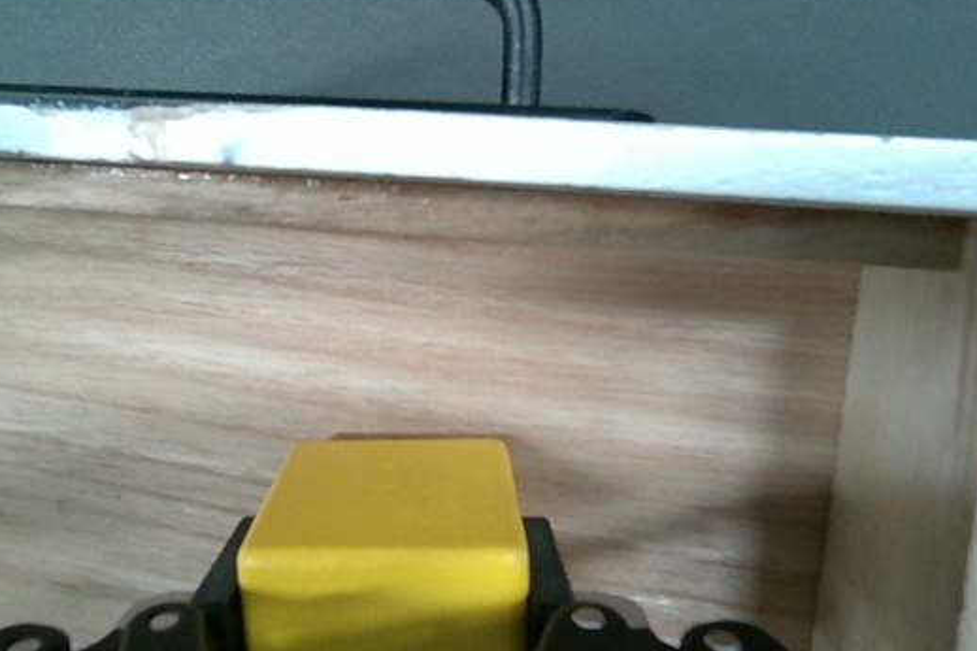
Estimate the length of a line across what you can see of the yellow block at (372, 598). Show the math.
Physical size ≈ 4.6 cm
Endpoints: (244, 598), (525, 598)
Size in the image = 525 - 244 = 281 px
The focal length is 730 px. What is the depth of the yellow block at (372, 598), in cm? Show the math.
Distance = focal length · physical size / size in the image = 730 · 4.6 / 281 = 12.0 cm
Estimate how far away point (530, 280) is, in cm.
16.5
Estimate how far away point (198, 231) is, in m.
0.17
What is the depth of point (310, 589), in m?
0.12
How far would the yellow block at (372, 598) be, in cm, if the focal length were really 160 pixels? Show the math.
Distance = focal length · physical size / size in the image = 160 · 4.6 / 281 = 2.6 cm
